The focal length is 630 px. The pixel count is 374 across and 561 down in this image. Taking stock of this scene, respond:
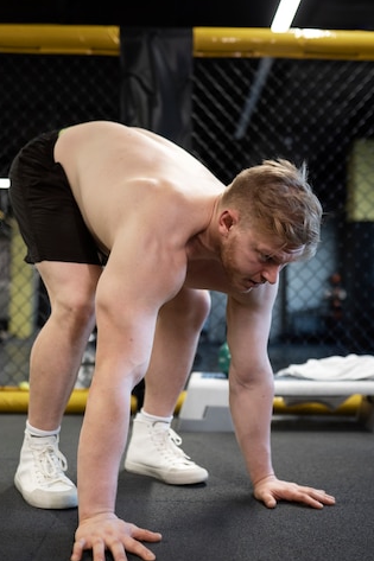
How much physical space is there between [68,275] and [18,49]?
1529 millimetres

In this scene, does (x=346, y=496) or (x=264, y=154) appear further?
(x=264, y=154)

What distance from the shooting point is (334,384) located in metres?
2.18

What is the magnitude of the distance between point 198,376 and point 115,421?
4.11 ft

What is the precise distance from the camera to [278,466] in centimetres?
167

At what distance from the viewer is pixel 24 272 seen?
28.8 feet

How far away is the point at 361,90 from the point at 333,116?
83 cm

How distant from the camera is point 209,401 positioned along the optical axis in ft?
7.11

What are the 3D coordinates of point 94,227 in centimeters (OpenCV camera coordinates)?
(-19, -11, 129)

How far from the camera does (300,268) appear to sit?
23.4ft

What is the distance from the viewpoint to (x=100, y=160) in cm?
126

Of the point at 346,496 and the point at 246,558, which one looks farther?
the point at 346,496

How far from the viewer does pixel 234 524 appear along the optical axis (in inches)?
46.5

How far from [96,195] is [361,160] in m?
6.82

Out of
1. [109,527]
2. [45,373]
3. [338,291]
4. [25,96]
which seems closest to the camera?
[109,527]

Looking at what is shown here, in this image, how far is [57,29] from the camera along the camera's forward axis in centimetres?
247

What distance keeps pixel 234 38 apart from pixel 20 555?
2.08m

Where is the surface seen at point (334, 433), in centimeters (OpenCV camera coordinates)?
(50, 53, 219)

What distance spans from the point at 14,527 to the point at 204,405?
1076mm

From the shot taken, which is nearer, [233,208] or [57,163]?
[233,208]

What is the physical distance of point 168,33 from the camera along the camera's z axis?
2441 millimetres

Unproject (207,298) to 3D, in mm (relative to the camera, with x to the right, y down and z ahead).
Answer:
(50, 44, 1567)

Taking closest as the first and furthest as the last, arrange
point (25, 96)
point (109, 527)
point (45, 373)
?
1. point (109, 527)
2. point (45, 373)
3. point (25, 96)
